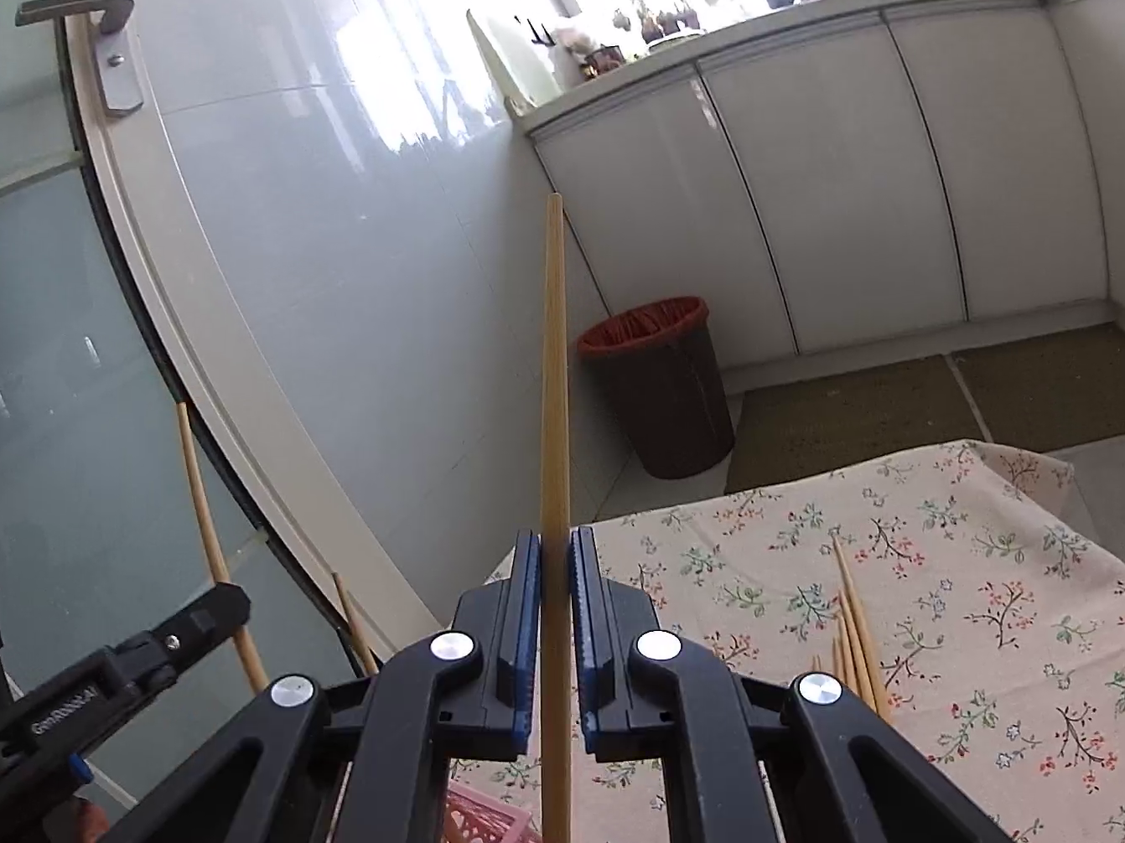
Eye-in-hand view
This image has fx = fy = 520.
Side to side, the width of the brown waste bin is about 8.5 inches.
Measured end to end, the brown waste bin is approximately 14.6 inches.
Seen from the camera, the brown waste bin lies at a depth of 34.3 inches.
